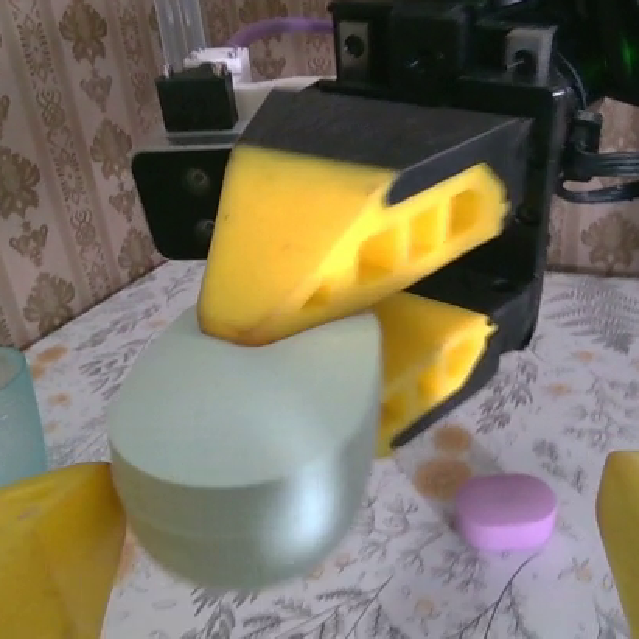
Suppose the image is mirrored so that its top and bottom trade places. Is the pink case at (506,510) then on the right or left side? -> Right
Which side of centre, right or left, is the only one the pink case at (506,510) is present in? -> Right
